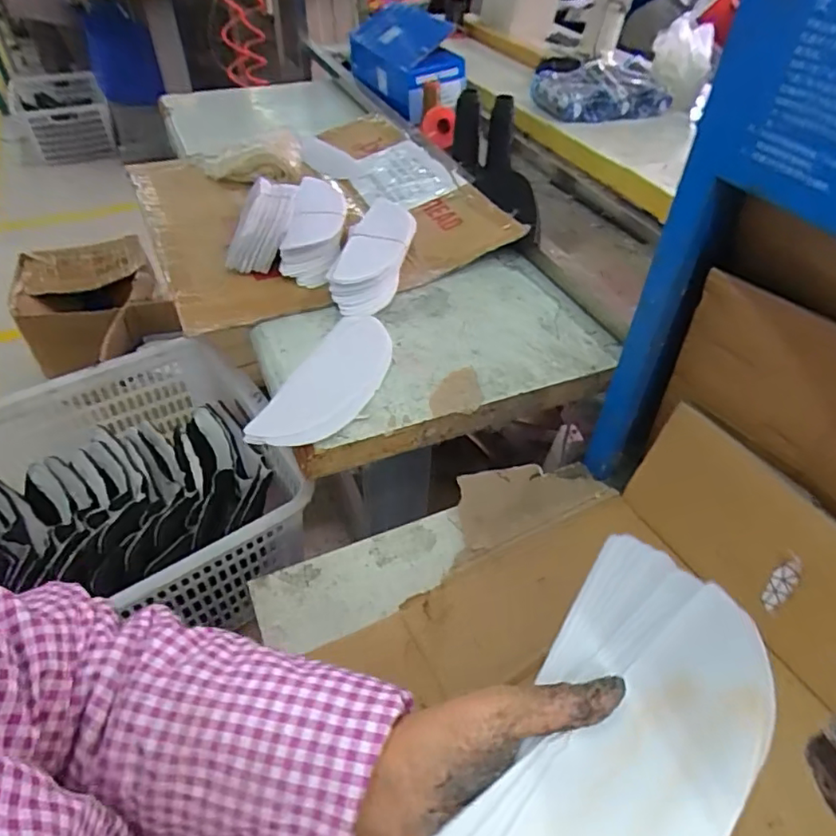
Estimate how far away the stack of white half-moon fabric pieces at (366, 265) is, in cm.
80.1
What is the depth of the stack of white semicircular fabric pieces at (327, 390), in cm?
63.5
